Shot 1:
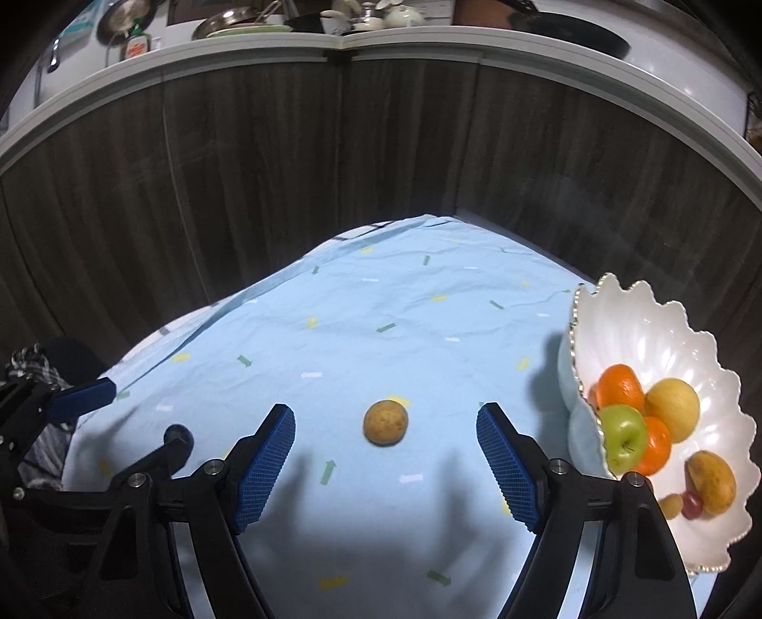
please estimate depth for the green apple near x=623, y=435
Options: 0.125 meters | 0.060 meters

0.125 meters

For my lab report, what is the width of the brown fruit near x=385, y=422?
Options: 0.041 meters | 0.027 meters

0.027 meters

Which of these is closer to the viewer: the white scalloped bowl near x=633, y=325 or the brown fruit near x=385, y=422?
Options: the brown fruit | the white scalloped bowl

the brown fruit

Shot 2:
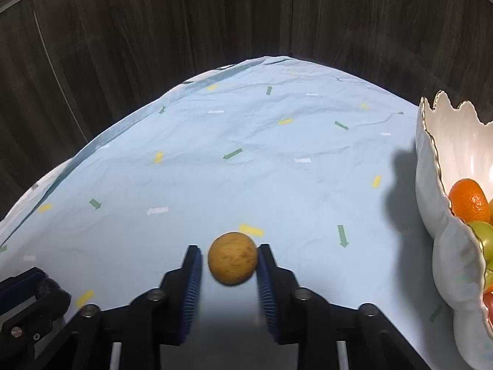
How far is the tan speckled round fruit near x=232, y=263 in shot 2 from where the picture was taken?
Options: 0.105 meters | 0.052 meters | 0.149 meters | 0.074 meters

0.105 meters

